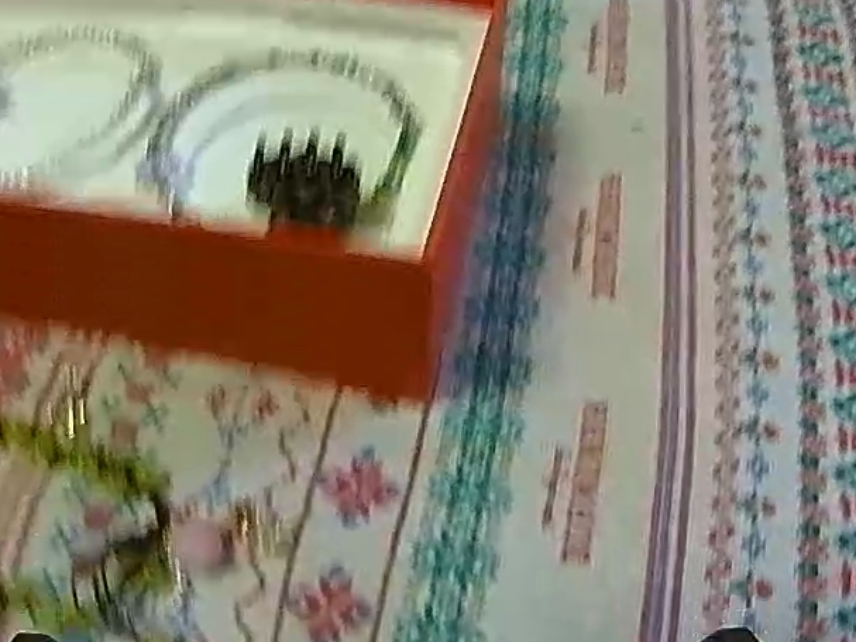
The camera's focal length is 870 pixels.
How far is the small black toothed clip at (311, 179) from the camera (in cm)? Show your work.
Actual size: about 2.3 cm
Edges: (249, 174), (361, 184)
Apparent size = sqrt((361 - 249)^2 + (184 - 174)^2) = 112 px
Distance = focal length * actual size / apparent size = 870 * 2.3 / 112 = 17.9 cm
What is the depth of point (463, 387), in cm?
20.4
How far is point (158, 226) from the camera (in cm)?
16.1
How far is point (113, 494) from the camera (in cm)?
19.3
